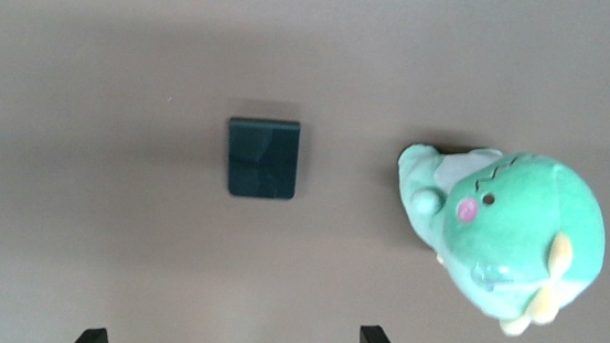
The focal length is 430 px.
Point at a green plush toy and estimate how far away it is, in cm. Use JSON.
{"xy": [511, 222], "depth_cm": 28.1}
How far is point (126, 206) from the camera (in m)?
0.487
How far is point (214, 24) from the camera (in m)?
0.401
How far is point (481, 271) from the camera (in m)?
0.298
